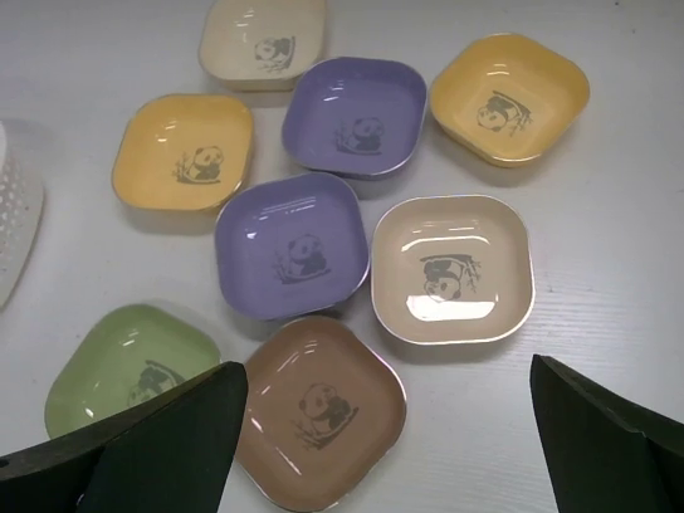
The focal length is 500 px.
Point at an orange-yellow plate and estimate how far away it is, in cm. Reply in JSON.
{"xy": [509, 94], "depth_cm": 53.6}
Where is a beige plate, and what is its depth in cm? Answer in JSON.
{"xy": [450, 258], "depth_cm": 48.2}
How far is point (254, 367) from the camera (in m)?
0.442
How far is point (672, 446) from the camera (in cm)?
7.8
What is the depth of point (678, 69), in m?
0.539
